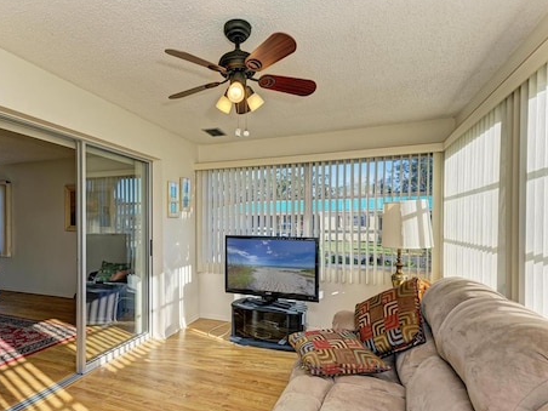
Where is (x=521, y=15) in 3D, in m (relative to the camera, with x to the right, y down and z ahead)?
(1.29, -1.00, 1.93)

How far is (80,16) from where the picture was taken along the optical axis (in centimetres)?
168

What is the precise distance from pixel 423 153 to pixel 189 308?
3389 millimetres

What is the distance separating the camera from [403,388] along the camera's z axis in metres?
1.78

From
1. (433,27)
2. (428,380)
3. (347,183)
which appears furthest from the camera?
(347,183)

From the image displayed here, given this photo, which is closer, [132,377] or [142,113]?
[132,377]

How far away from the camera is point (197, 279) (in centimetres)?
439

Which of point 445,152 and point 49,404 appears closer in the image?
point 49,404

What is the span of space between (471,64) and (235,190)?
272 centimetres

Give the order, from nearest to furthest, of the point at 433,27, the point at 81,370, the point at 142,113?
the point at 433,27 < the point at 81,370 < the point at 142,113

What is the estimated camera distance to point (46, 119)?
2.24 metres

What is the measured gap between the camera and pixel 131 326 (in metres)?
3.33

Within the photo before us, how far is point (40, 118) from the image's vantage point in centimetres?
219

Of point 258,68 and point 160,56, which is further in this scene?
point 160,56

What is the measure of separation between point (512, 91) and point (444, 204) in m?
1.59

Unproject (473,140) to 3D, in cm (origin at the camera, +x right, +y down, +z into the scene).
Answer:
(167, -54, 300)

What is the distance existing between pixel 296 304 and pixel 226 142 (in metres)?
2.31

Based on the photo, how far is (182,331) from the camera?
12.6 feet

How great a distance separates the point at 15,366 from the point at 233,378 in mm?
2026

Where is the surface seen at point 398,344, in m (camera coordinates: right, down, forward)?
(0.73, 0.84, 2.00)

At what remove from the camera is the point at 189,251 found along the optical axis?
425cm

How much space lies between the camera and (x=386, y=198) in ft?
12.6

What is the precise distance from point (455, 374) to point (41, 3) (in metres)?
2.65
